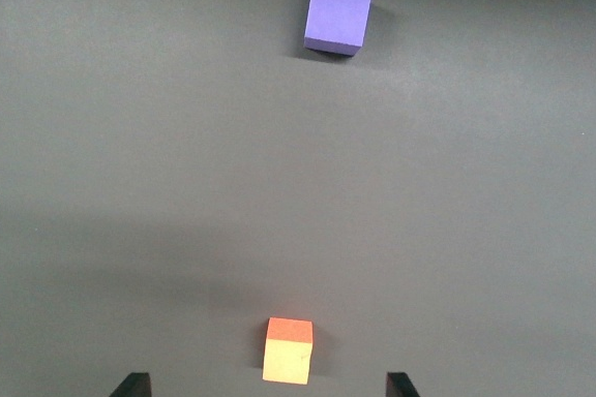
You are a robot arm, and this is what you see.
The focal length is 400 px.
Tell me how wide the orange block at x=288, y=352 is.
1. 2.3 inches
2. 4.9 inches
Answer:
1
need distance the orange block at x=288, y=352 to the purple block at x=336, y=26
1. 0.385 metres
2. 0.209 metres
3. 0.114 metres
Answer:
1
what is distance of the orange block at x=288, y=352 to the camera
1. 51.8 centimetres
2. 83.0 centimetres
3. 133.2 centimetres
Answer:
1
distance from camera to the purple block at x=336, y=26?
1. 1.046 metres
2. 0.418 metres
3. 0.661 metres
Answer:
2
